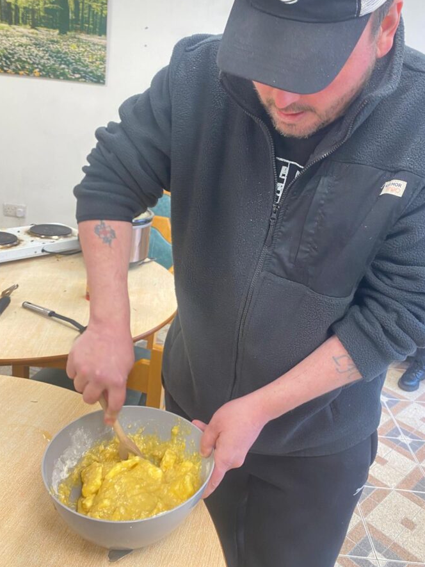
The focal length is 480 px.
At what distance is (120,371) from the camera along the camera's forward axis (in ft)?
2.83

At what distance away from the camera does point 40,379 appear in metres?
1.66

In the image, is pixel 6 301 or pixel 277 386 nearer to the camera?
pixel 277 386

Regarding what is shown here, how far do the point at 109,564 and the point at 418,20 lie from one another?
379cm

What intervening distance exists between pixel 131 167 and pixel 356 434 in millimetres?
738

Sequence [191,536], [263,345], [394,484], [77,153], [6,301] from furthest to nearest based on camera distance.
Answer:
[77,153] > [394,484] > [6,301] > [263,345] > [191,536]

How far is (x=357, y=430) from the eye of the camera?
1.04 meters

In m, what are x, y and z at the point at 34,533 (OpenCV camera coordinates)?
(-0.27, 0.38, 0.75)

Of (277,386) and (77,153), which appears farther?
(77,153)

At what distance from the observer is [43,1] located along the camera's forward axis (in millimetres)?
3215

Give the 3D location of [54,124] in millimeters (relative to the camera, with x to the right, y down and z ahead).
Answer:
(-1180, -1188, 3548)

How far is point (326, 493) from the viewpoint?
3.49 feet

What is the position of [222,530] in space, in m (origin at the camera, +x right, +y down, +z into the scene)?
(0.02, 0.62, 1.23)

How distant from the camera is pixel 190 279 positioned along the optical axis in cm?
100

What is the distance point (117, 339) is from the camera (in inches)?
35.2

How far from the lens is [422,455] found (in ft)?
7.67

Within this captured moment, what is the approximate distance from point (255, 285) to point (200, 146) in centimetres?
29

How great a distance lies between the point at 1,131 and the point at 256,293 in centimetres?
331

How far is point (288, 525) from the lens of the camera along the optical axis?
1.08m

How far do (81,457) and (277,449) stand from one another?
41 cm

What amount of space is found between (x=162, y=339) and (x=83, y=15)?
2278mm

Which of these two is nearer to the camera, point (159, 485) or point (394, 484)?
point (159, 485)

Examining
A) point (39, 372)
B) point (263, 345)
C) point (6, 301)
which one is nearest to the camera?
point (263, 345)
